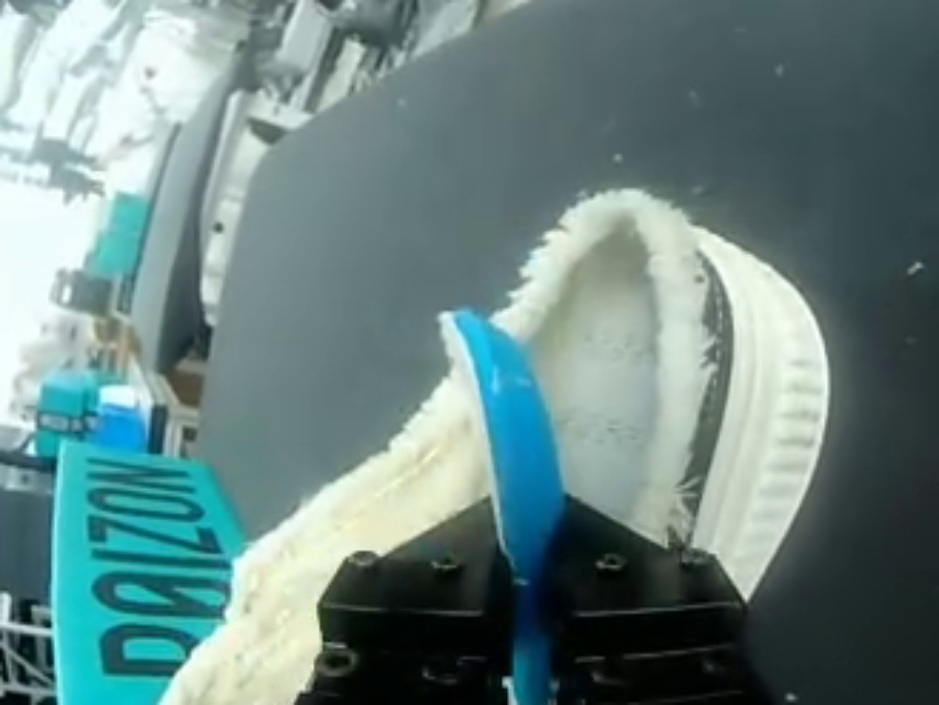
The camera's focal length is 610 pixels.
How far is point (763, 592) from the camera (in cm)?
13.1
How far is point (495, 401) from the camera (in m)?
0.109
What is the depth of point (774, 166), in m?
0.158
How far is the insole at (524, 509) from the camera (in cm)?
10.6
